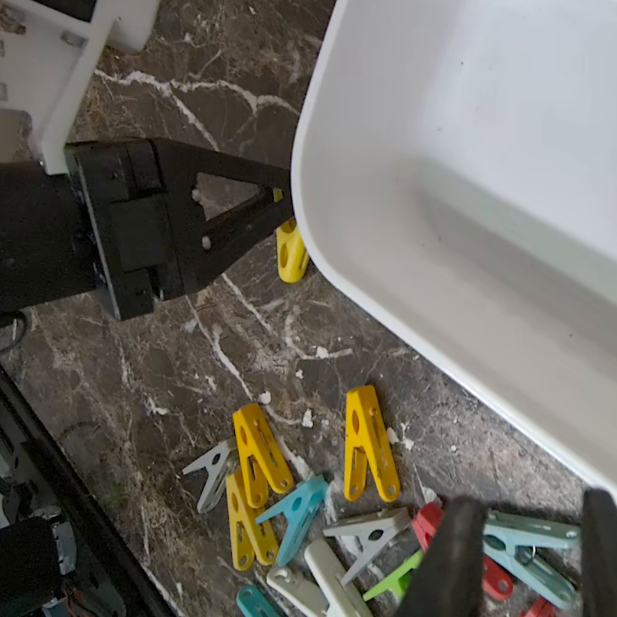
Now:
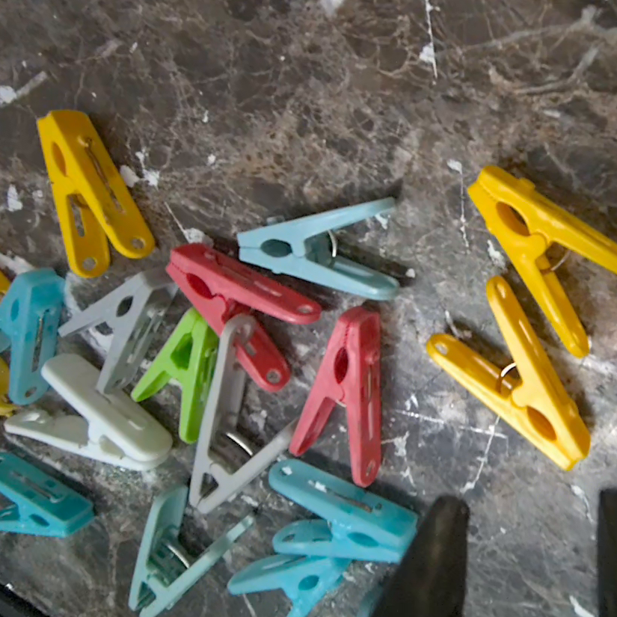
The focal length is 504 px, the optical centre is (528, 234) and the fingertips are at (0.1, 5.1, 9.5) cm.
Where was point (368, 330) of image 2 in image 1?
out of view
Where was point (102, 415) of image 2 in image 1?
[339, 602]
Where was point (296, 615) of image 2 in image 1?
out of view
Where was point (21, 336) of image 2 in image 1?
[296, 523]
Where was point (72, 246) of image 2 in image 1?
[349, 479]
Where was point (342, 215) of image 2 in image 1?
[545, 538]
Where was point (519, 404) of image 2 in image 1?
out of view
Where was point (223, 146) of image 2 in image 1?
[463, 443]
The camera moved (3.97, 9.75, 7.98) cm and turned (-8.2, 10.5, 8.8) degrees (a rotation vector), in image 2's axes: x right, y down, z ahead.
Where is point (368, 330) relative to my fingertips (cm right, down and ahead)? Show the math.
In image 1: out of view, so can't triangulate
Depth: about 16.4 cm
Right of the camera: about -5.2 cm
Down from the camera: about 2.9 cm
From the fingertips = (right, down, depth) - fingertips = (-5.2, 2.9, 16.4) - (0.1, 5.1, 9.5) = (-5.3, -2.2, 6.9) cm
Between the fingers? no
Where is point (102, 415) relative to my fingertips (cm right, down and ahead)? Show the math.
In image 1: (339, 602)
Lens distortion: small
Corrected for the turn = (339, 602) rotated by (8.2, -10.5, -8.8) degrees = (304, 554)
Shift in x = 304 - 102 = 202 px
Pixels from centre = 304 - 528 = -224 px
Depth = (focal length * move right - pixels from centre * move ahead) / shift = (504 * 3.97 - (-224) * 7.98) / 202 = (2000.88 - (-1787.52)) / 202 = 3788.4 / 202 = 18.8 cm
Right of the camera: about -16.0 cm
Down from the camera: about 6.3 cm
From the fingertips = (right, down, depth) - fingertips = (-16.0, 6.3, 18.8) - (0.1, 5.1, 9.5) = (-16.1, 1.2, 9.3) cm
Between the fingers? no
